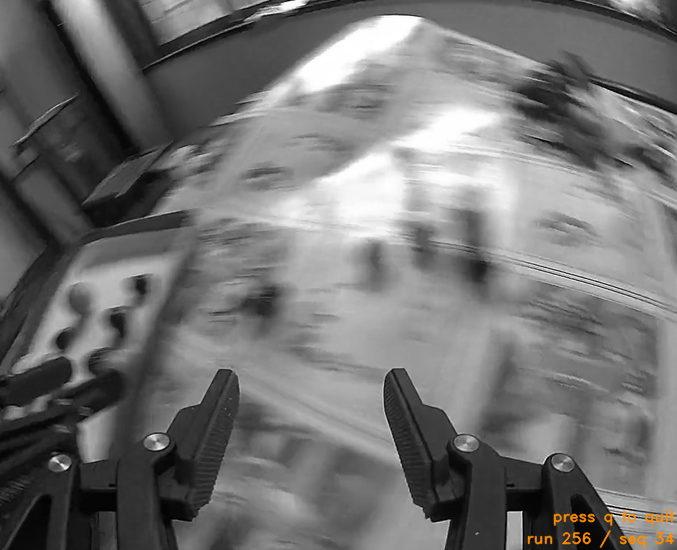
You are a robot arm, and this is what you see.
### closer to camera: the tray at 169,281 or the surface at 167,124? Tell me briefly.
It looks like the tray at 169,281 is nearer.

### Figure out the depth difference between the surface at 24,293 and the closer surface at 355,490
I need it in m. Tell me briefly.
Depth difference is 1.089 m.

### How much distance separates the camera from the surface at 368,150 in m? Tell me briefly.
0.353 m, roughly.

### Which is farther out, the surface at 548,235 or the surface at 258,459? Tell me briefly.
That's the surface at 548,235.

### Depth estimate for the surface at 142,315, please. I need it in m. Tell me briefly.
The camera is 0.270 m from the surface at 142,315.

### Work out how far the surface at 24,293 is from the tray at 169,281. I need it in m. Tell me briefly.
Looks like 1.812 m.

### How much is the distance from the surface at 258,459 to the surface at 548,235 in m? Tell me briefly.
I'd say 0.257 m.

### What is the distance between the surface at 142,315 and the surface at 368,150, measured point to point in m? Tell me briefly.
My estimate is 0.282 m.

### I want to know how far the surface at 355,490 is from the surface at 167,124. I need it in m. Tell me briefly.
About 2.148 m.

